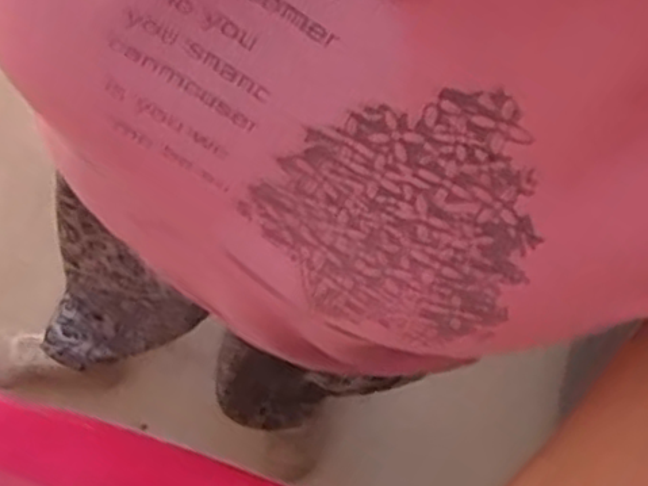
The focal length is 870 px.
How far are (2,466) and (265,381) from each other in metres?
0.875

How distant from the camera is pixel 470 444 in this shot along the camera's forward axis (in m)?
1.410

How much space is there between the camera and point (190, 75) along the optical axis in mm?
256

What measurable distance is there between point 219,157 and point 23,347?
42.10 inches

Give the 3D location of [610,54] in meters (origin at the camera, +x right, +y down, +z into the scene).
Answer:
(0.064, -0.042, 0.209)

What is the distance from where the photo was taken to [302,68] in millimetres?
243

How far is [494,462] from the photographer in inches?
55.00

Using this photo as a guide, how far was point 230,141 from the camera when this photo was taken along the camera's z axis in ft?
0.877

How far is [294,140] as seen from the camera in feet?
0.851

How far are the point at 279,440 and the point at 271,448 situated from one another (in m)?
0.019

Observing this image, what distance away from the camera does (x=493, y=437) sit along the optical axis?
1.415 meters

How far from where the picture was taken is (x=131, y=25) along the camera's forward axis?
0.813ft

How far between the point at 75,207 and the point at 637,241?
0.537 metres

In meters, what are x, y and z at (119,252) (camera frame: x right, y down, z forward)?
(-0.189, 0.009, 0.783)

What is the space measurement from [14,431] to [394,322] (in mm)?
235

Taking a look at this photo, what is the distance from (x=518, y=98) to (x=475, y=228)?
0.044 meters

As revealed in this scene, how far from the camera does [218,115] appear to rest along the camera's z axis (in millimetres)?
263

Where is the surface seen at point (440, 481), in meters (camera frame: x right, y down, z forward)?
(0.181, 0.381, 1.394)
